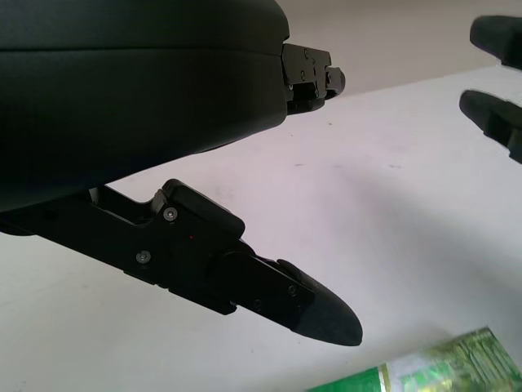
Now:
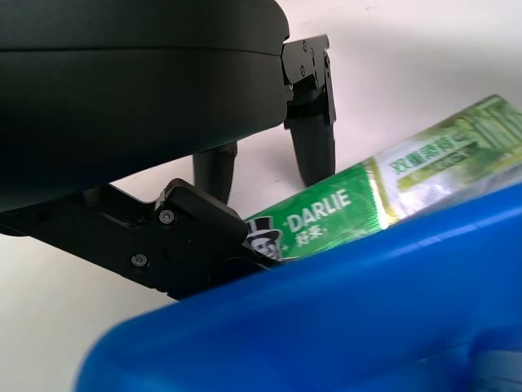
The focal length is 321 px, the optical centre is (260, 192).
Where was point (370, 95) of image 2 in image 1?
[389, 254]
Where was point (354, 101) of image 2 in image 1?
[374, 258]
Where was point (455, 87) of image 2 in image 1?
[461, 264]
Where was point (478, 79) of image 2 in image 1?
[480, 260]
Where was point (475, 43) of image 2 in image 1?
[480, 223]
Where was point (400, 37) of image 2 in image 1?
[418, 200]
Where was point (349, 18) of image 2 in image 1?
[376, 169]
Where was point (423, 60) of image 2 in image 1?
[436, 229]
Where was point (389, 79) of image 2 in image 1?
[406, 242]
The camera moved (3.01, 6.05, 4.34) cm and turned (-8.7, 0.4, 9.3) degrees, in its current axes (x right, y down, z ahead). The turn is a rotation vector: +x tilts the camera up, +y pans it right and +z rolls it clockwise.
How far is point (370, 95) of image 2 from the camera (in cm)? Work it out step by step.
In image 1: (389, 254)
Lens distortion: small
With the camera's turn undone = (389, 254) rotated by (8.7, -0.4, -9.3) degrees = (389, 184)
Disparity in y = 184 − 95 = 89 px
Pixels from centre = 184 − 192 = -8 px
Depth = (focal length × move down − pixels from centre × move ahead) / disparity = (321 × 6.05 − (-8) × 4.34) / 89 = (1942.05 − (-34.72)) / 89 = 1976.77 / 89 = 22.2 cm
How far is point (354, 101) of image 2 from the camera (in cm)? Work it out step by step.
In image 1: (374, 258)
Lens distortion: small
With the camera's turn undone = (374, 258) rotated by (8.7, -0.4, -9.3) degrees = (375, 190)
Disparity in y = 190 − 101 = 89 px
Pixels from centre = 190 − 192 = -2 px
Depth = (focal length × move down − pixels from centre × move ahead) / disparity = (321 × 6.05 − (-2) × 4.34) / 89 = (1942.05 − (-8.68)) / 89 = 1950.73 / 89 = 21.9 cm
